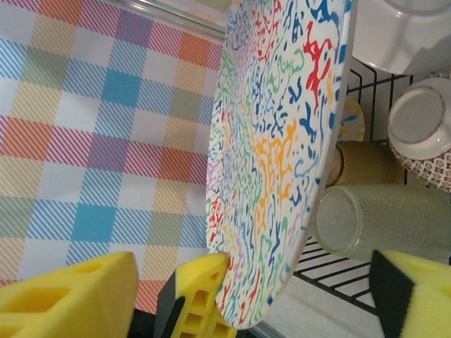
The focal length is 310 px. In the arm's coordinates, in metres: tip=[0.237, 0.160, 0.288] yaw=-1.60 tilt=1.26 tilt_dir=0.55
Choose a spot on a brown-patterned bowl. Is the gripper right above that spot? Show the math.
Brown-patterned bowl: pixel (440, 128)
Going straight down, the gripper lands at: (293, 268)
Offset right in the image ≈ -0.024 m (measured in the arm's xy plane; from this camera angle, the point appears right of the landing spot)
Offset up in the image ≈ 0.115 m
Image right, in the arm's axes = (cos(yaw), sin(yaw)) = (cos(-1.60), sin(-1.60)) = (-0.029, -1.000)
Image up, in the arm's axes = (-sin(yaw), cos(yaw)) = (1.000, -0.029)
Move = offset right * image right + offset up * image up = -0.024 * (-0.029, -1.000) + 0.115 * (1.000, -0.029) = (0.116, 0.021) m
Target = tip + move = (0.237, 0.160) + (0.116, 0.021) = (0.353, 0.181) m
Length of the move = sqrt(0.116^2 + 0.021^2) = 0.118 m
Lined up (within 0.02 m)? 0.118 >= 0.02, so no
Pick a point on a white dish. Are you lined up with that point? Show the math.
White dish: pixel (415, 28)
Going straight down, the gripper lands at: (293, 268)
Offset right in the image ≈ -0.013 m (measured in the arm's xy plane; from this camera angle, the point appears right of the landing spot)
Offset up in the image ≈ 0.212 m
Image right, in the arm's axes = (cos(yaw), sin(yaw)) = (cos(-1.60), sin(-1.60)) = (-0.029, -1.000)
Image up, in the arm's axes = (-sin(yaw), cos(yaw)) = (1.000, -0.029)
Move = offset right * image right + offset up * image up = -0.013 * (-0.029, -1.000) + 0.212 * (1.000, -0.029) = (0.212, 0.007) m
Target = tip + move = (0.237, 0.160) + (0.212, 0.007) = (0.449, 0.167) m
Length of the move = sqrt(0.212^2 + 0.007^2) = 0.212 m
Lined up (within 0.02 m)? 0.212 >= 0.02, so no
